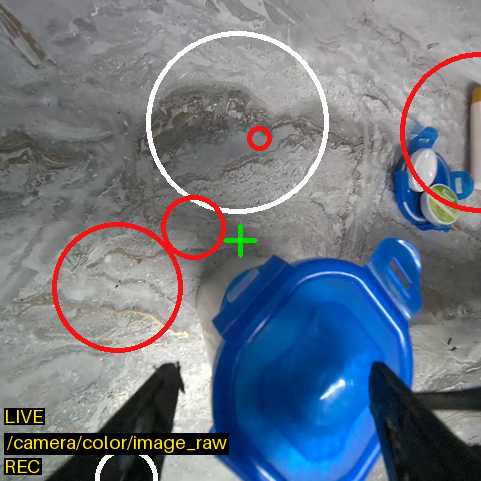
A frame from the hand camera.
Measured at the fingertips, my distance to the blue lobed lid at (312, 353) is 2 cm.
